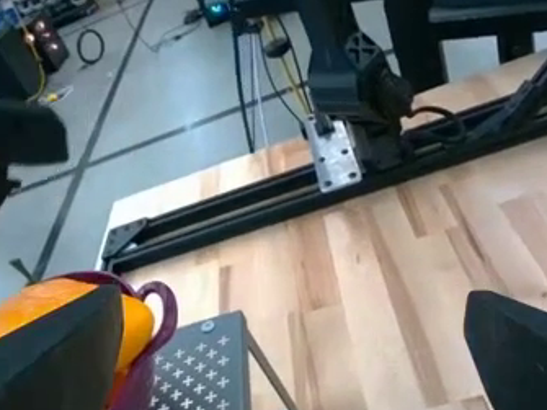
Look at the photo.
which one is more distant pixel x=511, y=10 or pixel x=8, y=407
Pixel x=511, y=10.
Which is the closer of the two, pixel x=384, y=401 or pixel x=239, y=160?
Pixel x=384, y=401.
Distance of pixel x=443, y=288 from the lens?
About 48.6 cm.
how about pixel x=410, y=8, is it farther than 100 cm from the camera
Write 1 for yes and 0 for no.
0
